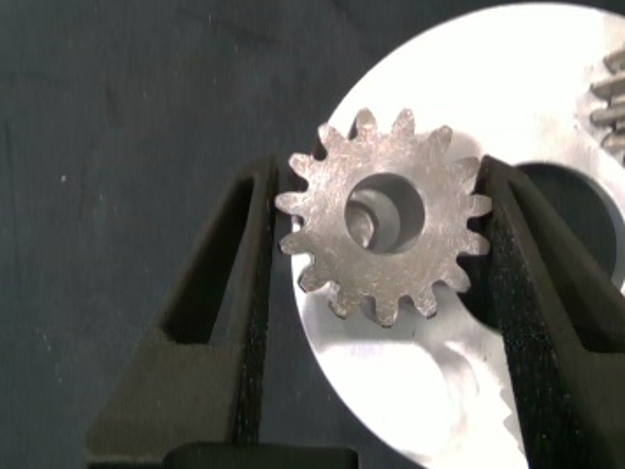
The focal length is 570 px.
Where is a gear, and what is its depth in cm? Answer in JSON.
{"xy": [369, 253], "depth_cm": 10.8}
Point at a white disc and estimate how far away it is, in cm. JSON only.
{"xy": [490, 74], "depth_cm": 16.2}
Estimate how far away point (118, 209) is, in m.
0.169
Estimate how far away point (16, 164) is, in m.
0.169
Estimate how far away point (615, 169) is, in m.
0.163
